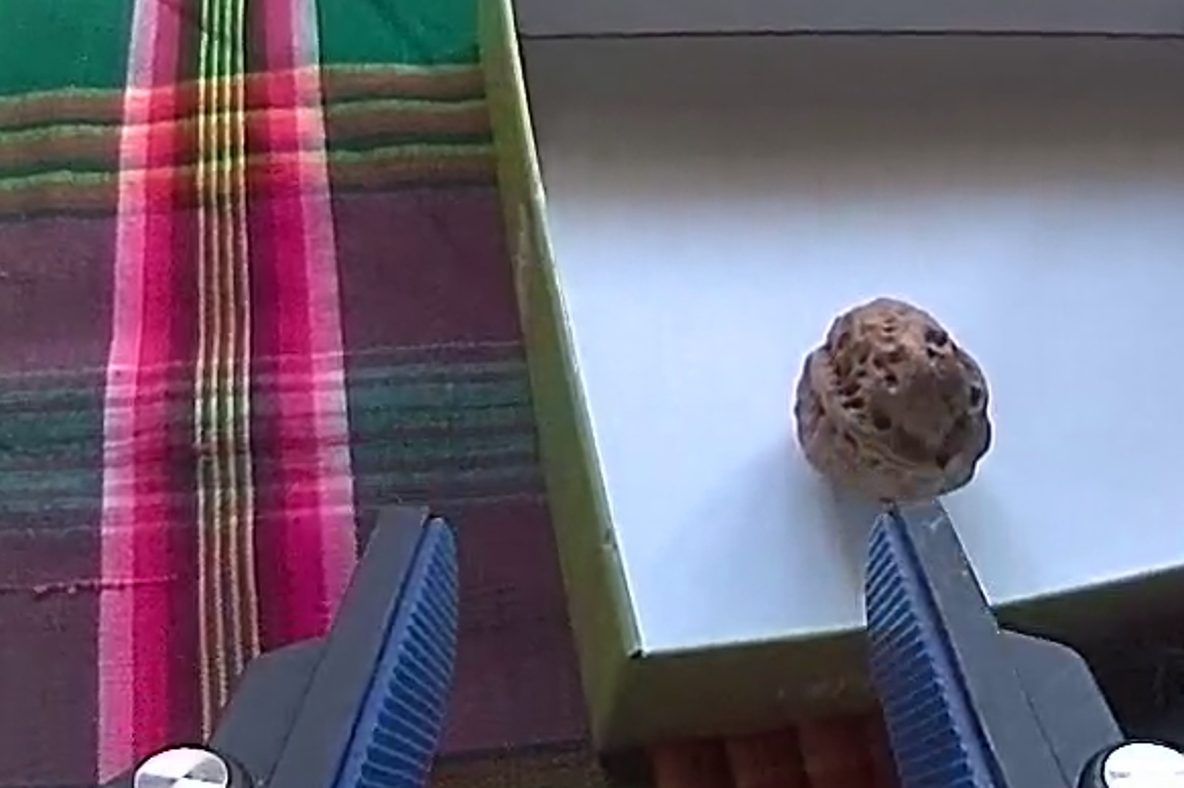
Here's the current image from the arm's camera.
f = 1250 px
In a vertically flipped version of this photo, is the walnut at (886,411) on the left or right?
Right.
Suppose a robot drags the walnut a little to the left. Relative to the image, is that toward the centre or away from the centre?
Toward the centre.
